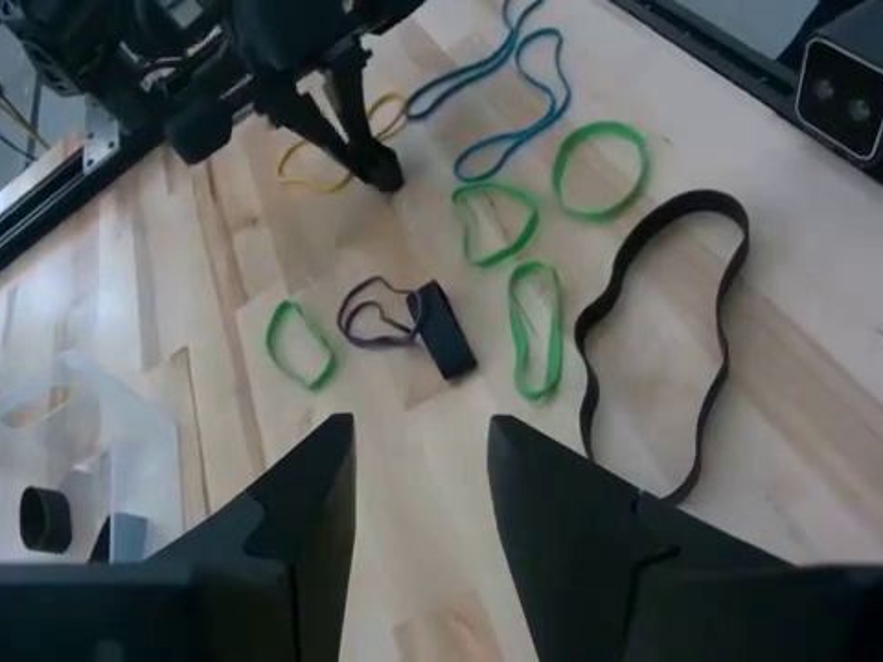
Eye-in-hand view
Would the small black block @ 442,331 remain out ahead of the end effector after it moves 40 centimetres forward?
no

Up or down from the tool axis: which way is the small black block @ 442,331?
down

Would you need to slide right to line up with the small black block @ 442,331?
yes

